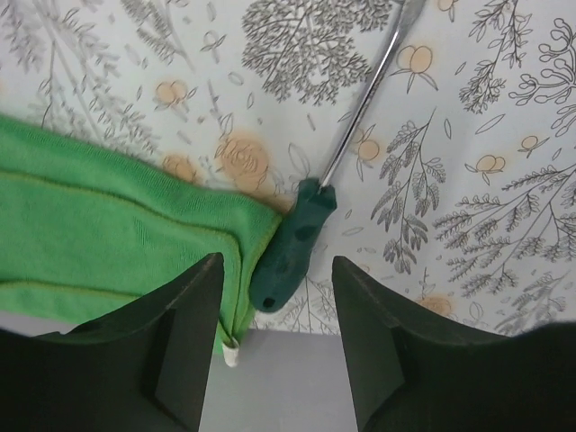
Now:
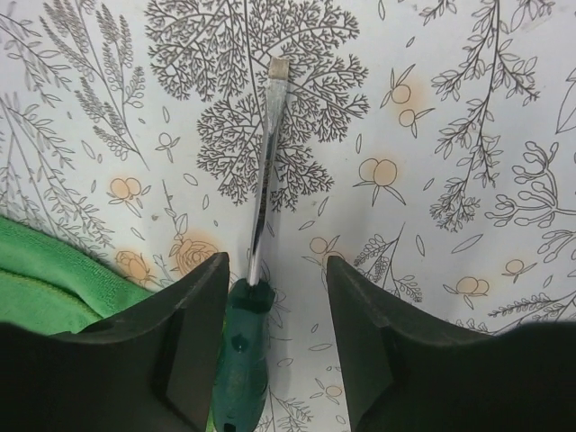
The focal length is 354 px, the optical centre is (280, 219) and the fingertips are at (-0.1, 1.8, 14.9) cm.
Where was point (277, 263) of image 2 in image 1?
[317, 157]
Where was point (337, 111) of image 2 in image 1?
out of view
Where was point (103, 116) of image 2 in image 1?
[146, 18]
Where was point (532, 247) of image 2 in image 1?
[547, 123]
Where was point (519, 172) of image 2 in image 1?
[545, 50]
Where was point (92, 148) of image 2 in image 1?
[136, 52]
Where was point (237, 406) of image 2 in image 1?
[280, 284]
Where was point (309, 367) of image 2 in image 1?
[341, 250]
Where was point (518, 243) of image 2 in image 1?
[535, 120]
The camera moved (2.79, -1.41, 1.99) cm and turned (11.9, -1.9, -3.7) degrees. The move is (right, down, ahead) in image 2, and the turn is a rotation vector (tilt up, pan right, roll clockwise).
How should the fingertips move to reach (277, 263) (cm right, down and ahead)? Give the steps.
Same point in image 1: (317, 157)
Lens distortion: small
Corrected for the turn = (317, 157) rotated by (-11.9, 1.9, 3.7) degrees = (330, 234)
Disparity in x = 330 - 277 = 53 px
Pixels from centre = 330 - 280 = 50 px
Depth = (focal length × move right - pixels from centre × move ahead) / disparity = (354 × 2.79 - 50 × 1.99) / 53 = (987.66 - 99.5) / 53 = 888.16 / 53 = 16.8 cm
Right of the camera = (x - centre x) × depth / focal length = (277 - 280) × 16.8 / 354 = -0.1 cm
Down from the camera = (y - centre y) × depth / focal length = (263 - 219) × 16.8 / 354 = 2.1 cm
Offset = (right, down, depth) - fingertips = (-0.1, 2.1, 16.8) - (-0.1, 1.8, 14.9) = (0.0, 0.3, 1.9) cm
Would closing now pinch that exact spot? maybe
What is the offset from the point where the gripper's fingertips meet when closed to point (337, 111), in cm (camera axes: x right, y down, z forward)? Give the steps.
Same point in image 1: out of view, so can't triangulate
Depth by eye ≈ 13.3 cm
Right of the camera = (x - centre x) × depth / focal length = (337 - 280) × 13.3 / 354 = 2.1 cm
Down from the camera = (y - centre y) × depth / focal length = (111 - 219) × 13.3 / 354 = -4.1 cm
Offset = (right, down, depth) - fingertips = (2.1, -4.1, 13.3) - (-0.1, 1.8, 14.9) = (2.2, -5.9, -1.6) cm
Would closing now pinch that exact spot? no
